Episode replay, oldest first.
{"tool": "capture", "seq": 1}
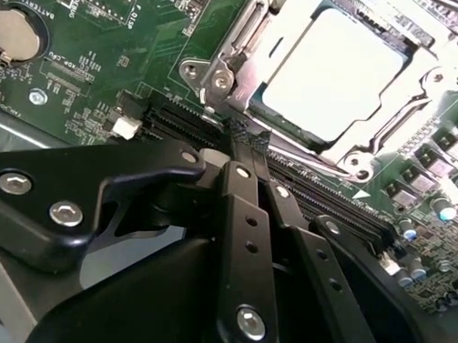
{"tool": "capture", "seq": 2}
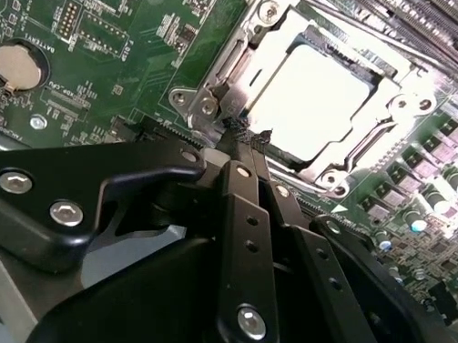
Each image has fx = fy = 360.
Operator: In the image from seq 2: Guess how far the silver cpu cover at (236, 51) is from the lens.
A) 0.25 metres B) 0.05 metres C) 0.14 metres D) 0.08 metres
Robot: C
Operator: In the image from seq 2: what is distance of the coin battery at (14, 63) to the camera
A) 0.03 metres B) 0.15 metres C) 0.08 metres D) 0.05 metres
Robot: B
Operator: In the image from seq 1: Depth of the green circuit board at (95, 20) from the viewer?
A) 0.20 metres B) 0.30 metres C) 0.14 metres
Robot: C
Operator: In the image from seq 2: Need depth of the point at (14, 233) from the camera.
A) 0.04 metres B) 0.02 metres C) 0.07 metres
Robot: C
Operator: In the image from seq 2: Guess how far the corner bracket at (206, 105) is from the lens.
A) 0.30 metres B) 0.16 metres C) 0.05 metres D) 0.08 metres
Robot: B
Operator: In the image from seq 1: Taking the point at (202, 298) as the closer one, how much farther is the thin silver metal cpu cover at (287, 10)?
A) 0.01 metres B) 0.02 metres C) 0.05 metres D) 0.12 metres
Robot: C
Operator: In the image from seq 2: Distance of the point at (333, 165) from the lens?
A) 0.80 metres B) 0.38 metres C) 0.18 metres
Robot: C
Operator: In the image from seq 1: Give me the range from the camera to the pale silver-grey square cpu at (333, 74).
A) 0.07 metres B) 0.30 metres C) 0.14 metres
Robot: C
